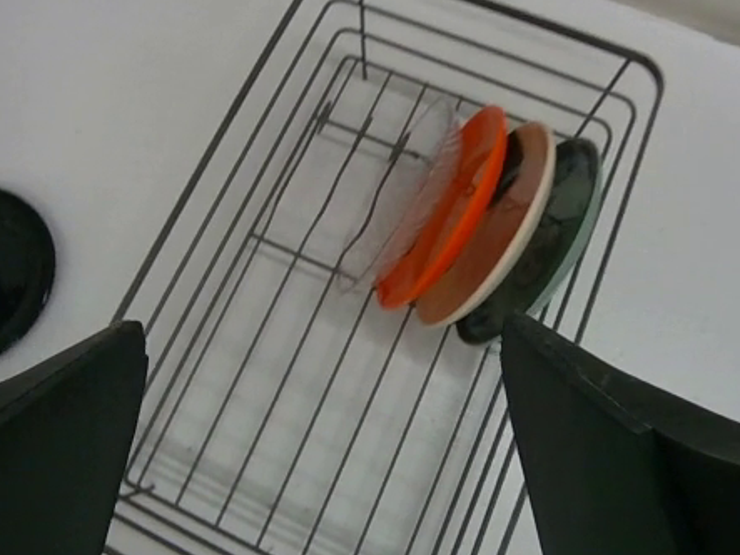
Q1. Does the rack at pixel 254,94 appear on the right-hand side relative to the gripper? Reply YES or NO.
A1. NO.

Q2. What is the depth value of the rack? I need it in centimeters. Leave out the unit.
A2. 55.6

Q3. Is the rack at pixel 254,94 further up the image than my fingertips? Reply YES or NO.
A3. YES.

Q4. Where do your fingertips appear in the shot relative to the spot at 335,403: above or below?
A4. Above.

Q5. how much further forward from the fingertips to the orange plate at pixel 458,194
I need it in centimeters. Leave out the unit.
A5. 20.9

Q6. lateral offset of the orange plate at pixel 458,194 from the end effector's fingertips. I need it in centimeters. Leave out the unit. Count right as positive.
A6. +7.7

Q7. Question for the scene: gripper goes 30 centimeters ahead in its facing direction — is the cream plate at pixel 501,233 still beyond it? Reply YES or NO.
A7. NO.

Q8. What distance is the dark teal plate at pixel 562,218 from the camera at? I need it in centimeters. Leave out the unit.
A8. 37.7

